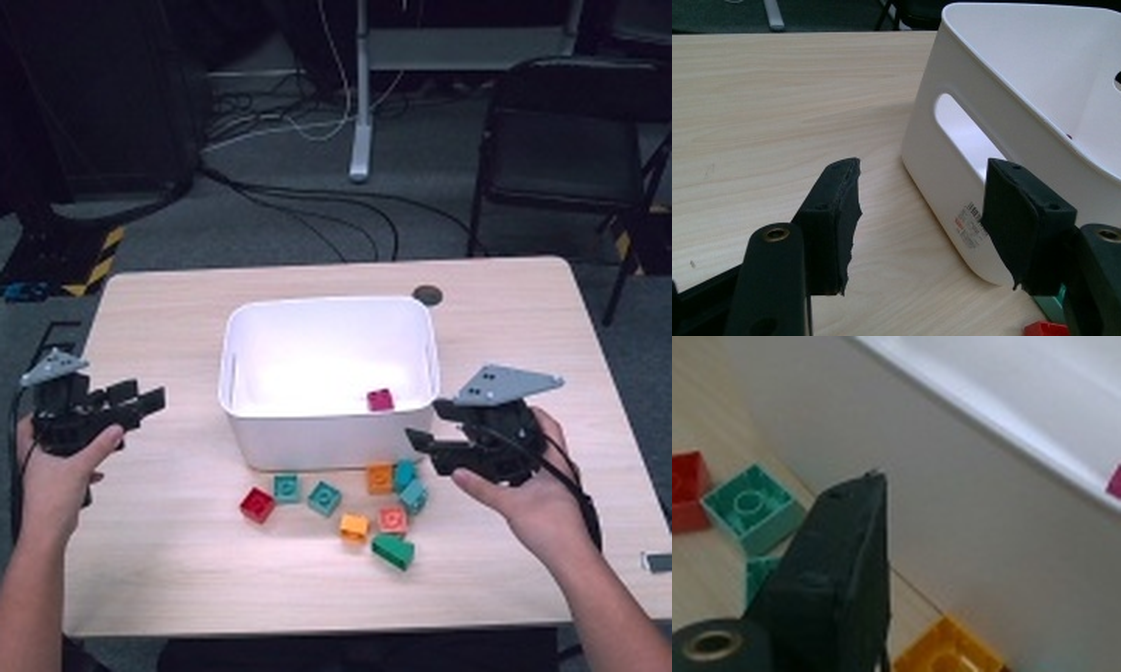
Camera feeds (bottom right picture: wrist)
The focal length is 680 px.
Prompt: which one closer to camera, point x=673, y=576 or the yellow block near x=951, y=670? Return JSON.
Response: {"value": "yellow block near x=951, y=670"}

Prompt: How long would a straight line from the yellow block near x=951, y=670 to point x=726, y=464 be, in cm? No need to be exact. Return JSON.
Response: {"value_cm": 16}

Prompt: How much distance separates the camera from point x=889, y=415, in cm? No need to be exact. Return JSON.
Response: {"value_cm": 20}

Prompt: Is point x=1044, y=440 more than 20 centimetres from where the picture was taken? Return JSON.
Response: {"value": true}

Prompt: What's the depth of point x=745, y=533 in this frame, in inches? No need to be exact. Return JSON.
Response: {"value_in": 12}

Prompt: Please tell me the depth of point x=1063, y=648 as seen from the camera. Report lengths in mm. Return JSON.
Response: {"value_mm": 211}

